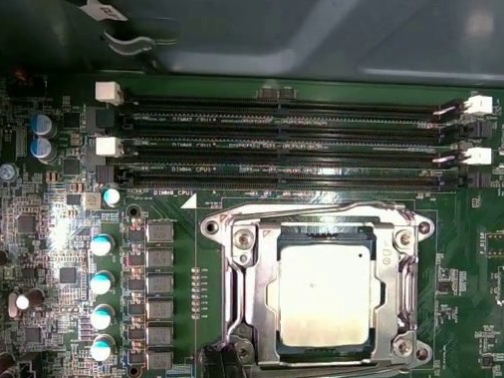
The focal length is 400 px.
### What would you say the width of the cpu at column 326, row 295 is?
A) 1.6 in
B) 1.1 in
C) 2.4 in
A) 1.6 in

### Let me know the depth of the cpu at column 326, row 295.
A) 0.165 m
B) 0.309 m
A) 0.165 m

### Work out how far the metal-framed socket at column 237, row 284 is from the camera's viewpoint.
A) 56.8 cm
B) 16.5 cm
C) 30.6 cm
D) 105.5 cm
B) 16.5 cm

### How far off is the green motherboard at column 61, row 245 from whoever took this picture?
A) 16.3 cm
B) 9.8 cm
A) 16.3 cm

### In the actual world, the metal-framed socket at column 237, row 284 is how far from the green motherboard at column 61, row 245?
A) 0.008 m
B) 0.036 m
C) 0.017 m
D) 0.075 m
D) 0.075 m

